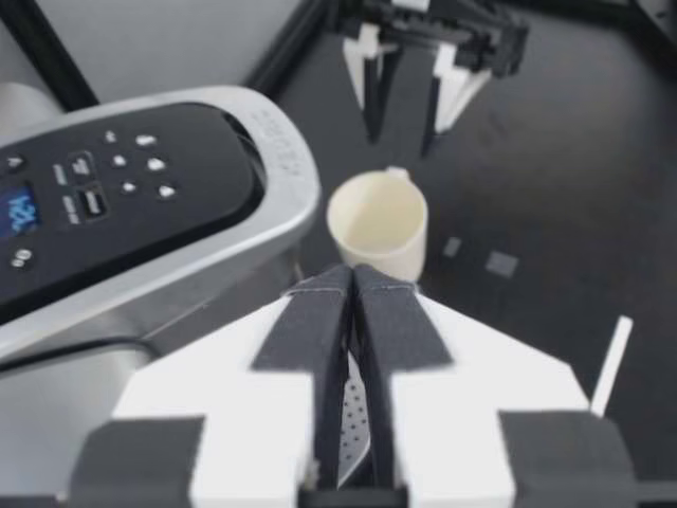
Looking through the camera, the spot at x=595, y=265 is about 22 in away.
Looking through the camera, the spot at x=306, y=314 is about 4 in away.
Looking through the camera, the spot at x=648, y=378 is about 20 in away.
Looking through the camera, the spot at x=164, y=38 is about 21 in away.
